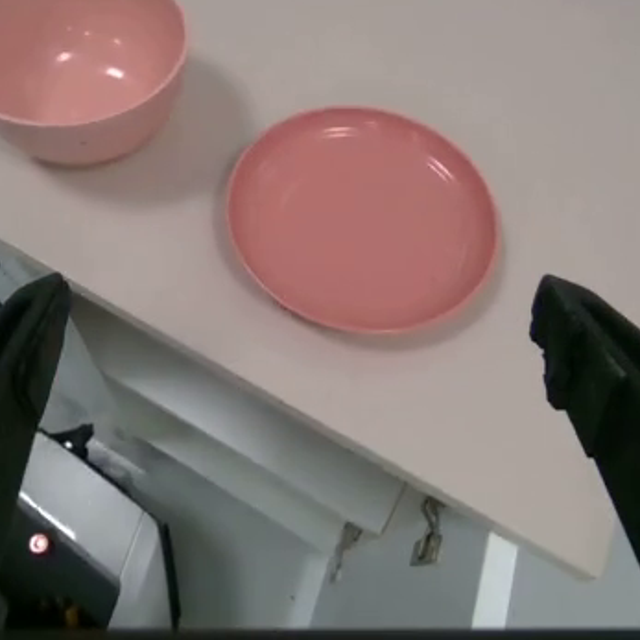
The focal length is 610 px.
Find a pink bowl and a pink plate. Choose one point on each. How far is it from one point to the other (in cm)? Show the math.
Pink bowl: at (67, 43), depth ≈ 41.5 cm
Pink plate: at (362, 207), depth ≈ 40.0 cm
Difference in the image plane ≈ 23.2 cm
Depth difference = 41.5 − 40.0 = 1.5 cm
Straight-line distance = √(difference in the image plane² + depth difference²) = √(23.2² + 1.5²) = 23.2 cm
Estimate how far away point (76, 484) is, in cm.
85.1
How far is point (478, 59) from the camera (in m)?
0.464
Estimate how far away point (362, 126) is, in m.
0.414
